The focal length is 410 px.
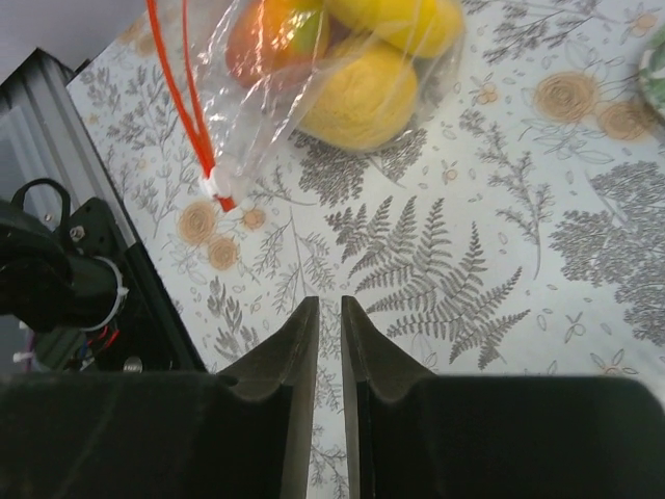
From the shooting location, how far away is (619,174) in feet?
0.857

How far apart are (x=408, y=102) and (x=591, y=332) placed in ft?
0.607

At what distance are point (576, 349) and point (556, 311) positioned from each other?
0.99 inches

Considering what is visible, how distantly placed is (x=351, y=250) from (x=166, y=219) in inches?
7.04

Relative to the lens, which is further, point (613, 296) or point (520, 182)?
point (520, 182)

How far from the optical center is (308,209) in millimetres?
327

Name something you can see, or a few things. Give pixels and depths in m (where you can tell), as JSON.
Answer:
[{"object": "bag", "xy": [312, 62], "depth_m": 0.246}, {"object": "lemon", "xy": [364, 99], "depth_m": 0.250}, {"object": "peach", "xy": [275, 31]}]

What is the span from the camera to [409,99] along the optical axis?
0.881 feet

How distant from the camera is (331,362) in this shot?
0.295m

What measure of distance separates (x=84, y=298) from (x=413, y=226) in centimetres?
26.0

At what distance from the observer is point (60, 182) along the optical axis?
17.01 inches

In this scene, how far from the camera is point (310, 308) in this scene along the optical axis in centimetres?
13.2

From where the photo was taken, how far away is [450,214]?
29.1cm

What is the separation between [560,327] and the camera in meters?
0.254

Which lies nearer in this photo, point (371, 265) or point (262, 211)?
point (371, 265)

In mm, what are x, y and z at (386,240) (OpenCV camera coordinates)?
(39, -10, 301)

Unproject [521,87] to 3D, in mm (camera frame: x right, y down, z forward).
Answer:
(137, -121, 294)

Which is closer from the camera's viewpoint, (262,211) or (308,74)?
(308,74)
